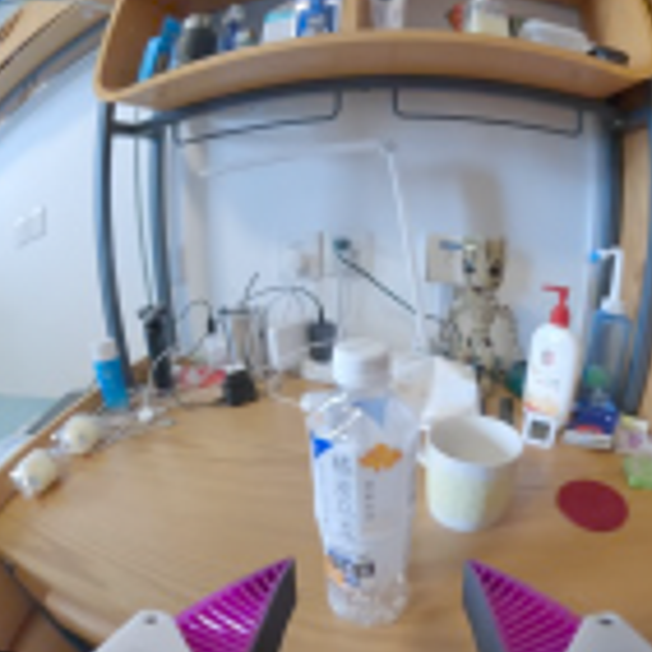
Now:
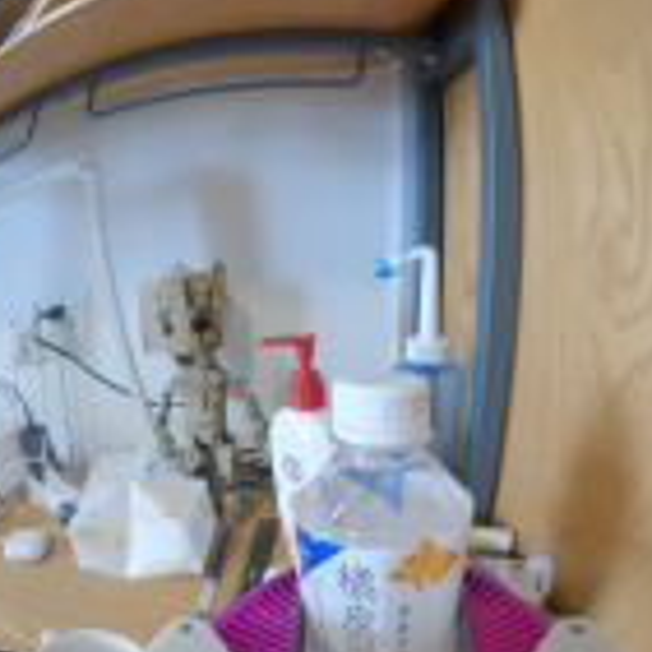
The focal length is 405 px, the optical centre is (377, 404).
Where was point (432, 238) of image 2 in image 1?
[615, 237]
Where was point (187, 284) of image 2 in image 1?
[487, 245]
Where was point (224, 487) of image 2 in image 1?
[483, 373]
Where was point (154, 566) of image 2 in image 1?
[448, 410]
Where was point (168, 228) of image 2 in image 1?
[440, 200]
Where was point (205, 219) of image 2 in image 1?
[467, 199]
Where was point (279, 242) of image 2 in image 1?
[517, 223]
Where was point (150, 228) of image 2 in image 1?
[426, 198]
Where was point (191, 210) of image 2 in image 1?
[457, 190]
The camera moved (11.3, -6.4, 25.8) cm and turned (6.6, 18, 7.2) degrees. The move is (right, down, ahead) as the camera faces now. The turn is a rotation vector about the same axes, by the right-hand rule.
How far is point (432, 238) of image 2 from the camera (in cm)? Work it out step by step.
Same point in image 1: (615, 237)
Lens distortion: too large to triangulate
Estimated depth ≈ 43.8 cm
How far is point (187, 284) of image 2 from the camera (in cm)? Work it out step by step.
Same point in image 1: (487, 245)
Lens distortion: too large to triangulate
Estimated depth ≈ 29.4 cm
